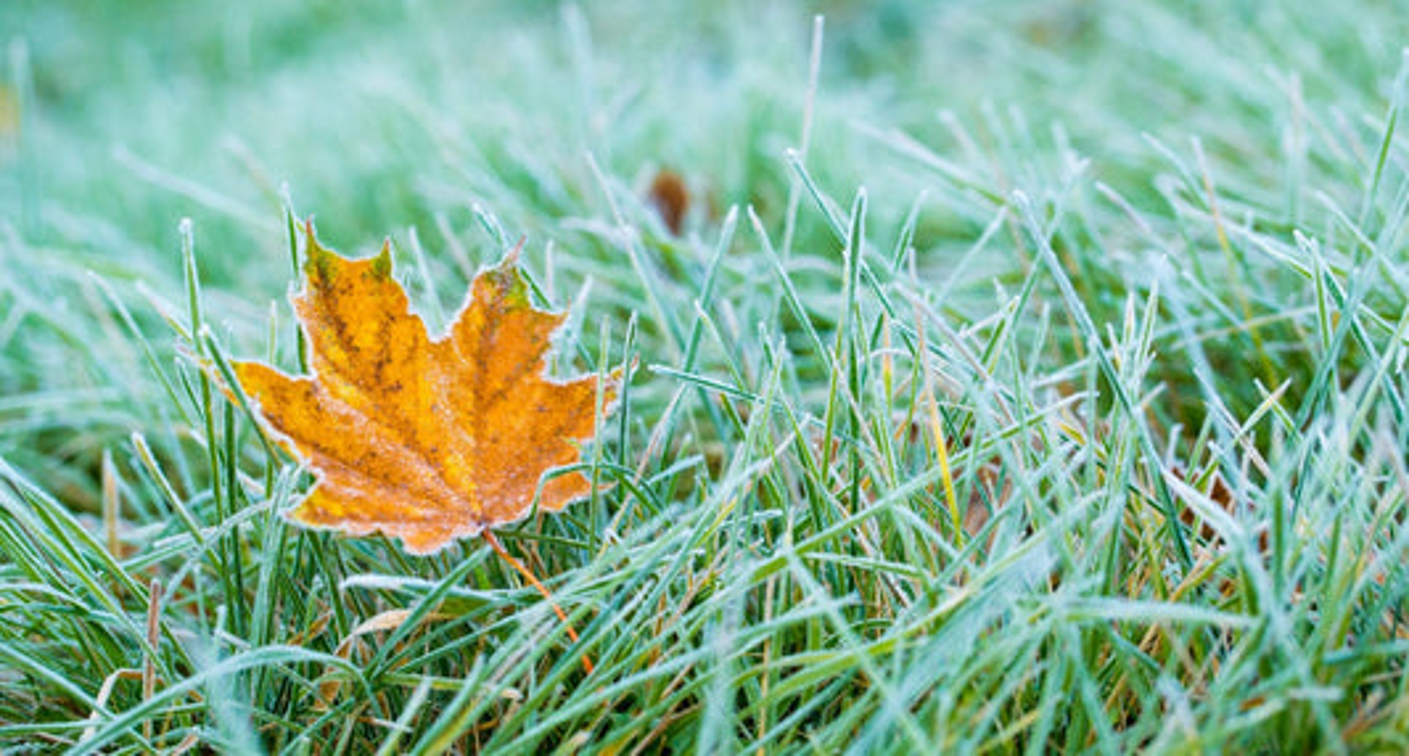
Relative to the camera, the leaf stem sits at a depth of 36.2 cm.
